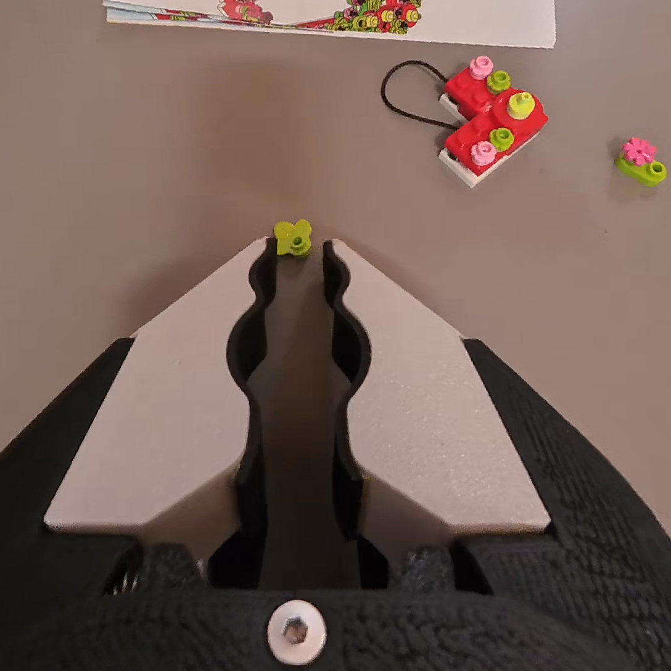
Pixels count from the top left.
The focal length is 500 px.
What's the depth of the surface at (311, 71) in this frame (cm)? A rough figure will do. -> 17 centimeters
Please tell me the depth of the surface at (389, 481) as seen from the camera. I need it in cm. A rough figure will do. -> 7 centimeters
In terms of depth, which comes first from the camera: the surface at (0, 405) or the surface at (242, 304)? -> the surface at (242, 304)
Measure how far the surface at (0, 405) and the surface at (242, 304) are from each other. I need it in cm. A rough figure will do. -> 9 centimeters
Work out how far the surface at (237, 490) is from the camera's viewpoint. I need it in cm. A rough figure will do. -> 7 centimeters
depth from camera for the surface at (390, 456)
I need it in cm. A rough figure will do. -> 8 centimeters
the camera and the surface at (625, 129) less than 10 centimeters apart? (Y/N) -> N
